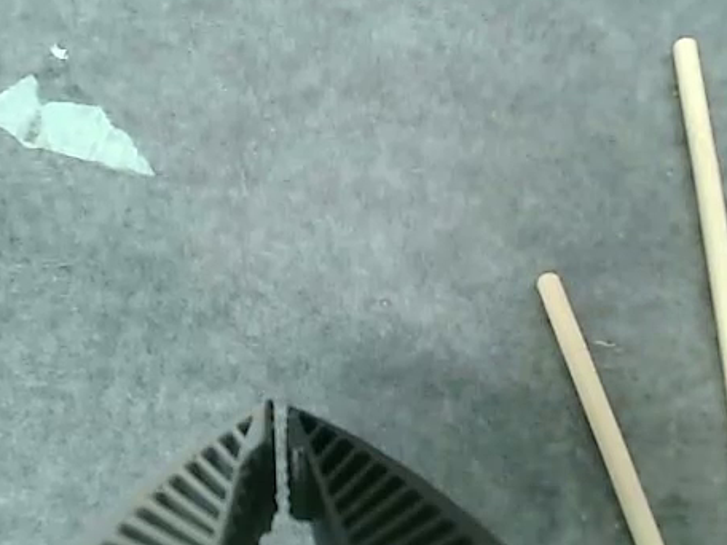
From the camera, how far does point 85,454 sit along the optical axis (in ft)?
0.49

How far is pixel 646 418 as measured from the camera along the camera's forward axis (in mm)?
161

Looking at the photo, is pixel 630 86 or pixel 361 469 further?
pixel 630 86

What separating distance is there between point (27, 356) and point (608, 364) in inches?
5.00

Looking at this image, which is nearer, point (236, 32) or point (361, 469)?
point (361, 469)

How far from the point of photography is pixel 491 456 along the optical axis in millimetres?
157

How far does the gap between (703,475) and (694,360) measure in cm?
2.5

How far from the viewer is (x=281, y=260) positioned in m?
0.16

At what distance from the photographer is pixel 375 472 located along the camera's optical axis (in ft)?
0.36

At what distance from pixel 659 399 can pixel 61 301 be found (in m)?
0.13

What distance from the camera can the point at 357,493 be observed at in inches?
4.12

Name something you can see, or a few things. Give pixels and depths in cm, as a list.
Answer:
- small pale scrap [66, 126]: 16.3 cm

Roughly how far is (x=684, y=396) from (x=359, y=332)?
7.3cm

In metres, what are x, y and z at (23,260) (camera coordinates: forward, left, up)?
(0.156, 0.075, 0.003)

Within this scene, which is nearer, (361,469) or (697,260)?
(361,469)

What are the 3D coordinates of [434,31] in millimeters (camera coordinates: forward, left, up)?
(176, -17, 57)

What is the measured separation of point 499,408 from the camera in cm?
15.9

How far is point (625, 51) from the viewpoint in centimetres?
17.9
